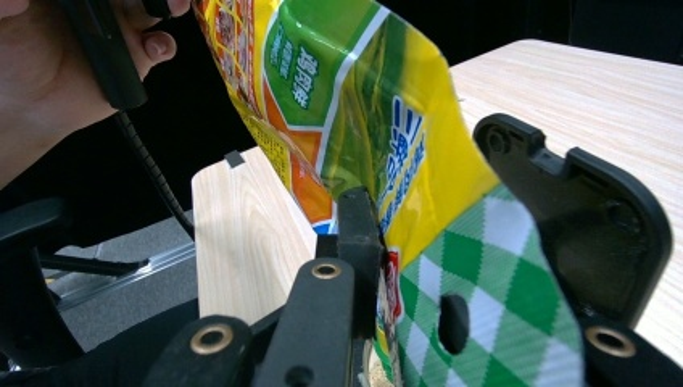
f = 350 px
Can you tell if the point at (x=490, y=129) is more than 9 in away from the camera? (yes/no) no
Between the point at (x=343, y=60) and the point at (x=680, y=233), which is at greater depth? point at (x=680, y=233)
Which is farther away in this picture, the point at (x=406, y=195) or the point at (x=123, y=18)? point at (x=123, y=18)
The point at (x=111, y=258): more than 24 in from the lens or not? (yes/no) yes
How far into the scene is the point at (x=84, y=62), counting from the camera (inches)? 8.6
